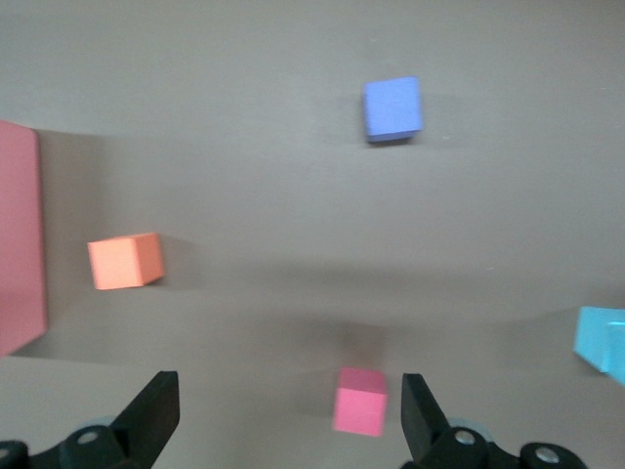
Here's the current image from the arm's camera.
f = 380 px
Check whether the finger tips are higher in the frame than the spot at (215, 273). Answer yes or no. No.
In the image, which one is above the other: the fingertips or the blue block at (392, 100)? The blue block at (392, 100).
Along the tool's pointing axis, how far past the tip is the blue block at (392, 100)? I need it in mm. 278
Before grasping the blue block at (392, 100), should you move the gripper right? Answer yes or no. Yes.
